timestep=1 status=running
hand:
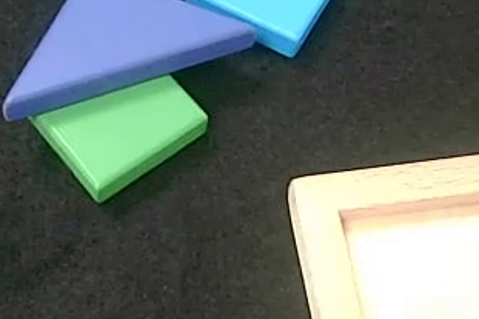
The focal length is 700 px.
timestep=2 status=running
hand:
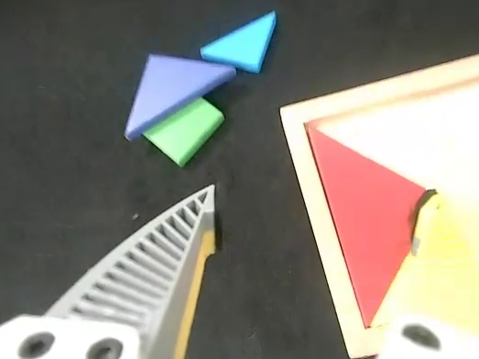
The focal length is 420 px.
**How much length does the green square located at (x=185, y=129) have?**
approximately 3.5 centimeters

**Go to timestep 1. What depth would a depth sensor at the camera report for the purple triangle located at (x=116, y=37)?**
approximately 17.3 centimeters

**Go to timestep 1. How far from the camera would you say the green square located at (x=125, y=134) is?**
approximately 17.3 centimeters

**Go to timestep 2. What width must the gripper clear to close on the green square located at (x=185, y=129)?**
approximately 2.3 centimeters

